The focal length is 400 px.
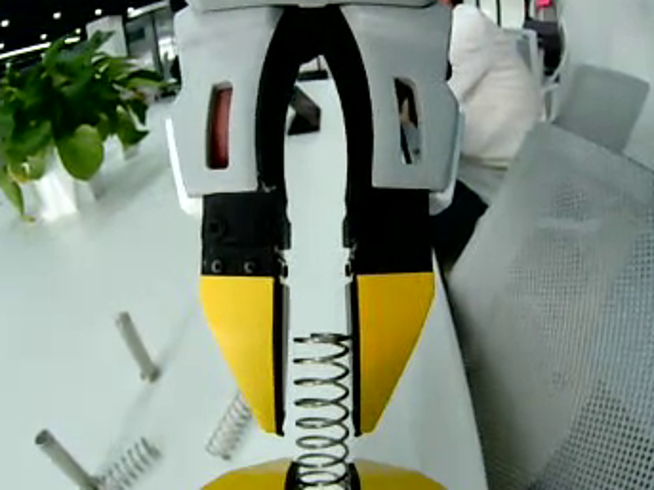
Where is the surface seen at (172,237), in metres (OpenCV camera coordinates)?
(-0.188, -0.012, 0.469)

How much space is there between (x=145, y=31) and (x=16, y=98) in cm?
583.2

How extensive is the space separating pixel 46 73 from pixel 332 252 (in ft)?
1.704

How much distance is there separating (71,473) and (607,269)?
32.8cm

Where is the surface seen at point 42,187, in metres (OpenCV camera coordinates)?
(-0.482, -0.111, 0.564)

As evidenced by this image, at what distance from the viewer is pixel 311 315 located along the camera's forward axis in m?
0.319

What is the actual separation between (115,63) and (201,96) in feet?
1.950

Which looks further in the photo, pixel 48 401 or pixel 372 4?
pixel 48 401

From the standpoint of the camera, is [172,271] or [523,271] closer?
[523,271]

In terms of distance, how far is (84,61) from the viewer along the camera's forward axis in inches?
20.04

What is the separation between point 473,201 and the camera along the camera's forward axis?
35.35 inches

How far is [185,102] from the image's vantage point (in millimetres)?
104

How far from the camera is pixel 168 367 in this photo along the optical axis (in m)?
0.278

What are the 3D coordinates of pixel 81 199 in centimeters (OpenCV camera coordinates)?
(-42.4, -9.0, 60.7)

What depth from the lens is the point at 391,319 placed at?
0.337ft

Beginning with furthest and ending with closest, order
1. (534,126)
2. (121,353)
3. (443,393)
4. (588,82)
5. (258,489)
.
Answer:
1. (588,82)
2. (121,353)
3. (534,126)
4. (443,393)
5. (258,489)

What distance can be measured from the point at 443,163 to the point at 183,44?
0.082m

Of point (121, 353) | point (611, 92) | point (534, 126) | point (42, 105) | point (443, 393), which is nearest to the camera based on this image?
point (443, 393)

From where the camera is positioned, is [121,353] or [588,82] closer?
[121,353]

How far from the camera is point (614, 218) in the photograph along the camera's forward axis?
0.193 metres

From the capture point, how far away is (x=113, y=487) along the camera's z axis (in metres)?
0.185

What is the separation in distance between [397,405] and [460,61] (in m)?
0.782

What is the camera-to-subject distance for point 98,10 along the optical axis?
15.053 feet
